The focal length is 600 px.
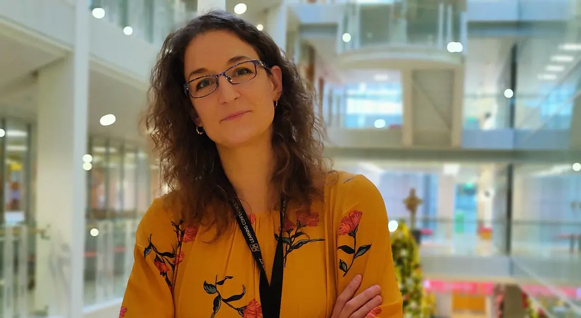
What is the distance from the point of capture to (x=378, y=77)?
14.6 meters

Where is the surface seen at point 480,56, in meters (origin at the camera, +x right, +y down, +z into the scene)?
(5.26, -2.84, 16.61)

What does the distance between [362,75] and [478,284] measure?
11.2 meters

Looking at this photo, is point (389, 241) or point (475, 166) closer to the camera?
point (389, 241)

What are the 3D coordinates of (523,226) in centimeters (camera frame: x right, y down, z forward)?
(556, 162, 1436)

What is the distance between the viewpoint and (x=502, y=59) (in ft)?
56.0

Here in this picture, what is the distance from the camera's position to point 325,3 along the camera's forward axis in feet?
43.4

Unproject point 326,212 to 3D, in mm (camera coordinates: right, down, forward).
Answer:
(99, 146, 1638)

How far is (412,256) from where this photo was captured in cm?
587

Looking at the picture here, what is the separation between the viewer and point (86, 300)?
212 inches

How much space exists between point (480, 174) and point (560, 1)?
9.97 metres

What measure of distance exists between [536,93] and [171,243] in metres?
12.3

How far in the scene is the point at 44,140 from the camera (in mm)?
5078

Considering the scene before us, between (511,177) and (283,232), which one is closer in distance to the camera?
(283,232)

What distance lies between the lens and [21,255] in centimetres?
513

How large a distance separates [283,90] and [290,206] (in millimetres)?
359

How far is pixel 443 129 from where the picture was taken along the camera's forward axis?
1495 cm

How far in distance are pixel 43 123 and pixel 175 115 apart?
3.67 meters

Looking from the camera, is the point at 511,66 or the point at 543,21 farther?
the point at 511,66

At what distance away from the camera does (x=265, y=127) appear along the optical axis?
1.61 meters

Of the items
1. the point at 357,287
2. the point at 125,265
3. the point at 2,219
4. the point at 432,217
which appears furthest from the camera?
the point at 432,217

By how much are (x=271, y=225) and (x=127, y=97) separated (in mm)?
4294

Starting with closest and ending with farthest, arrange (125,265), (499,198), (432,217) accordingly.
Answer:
(125,265) → (432,217) → (499,198)
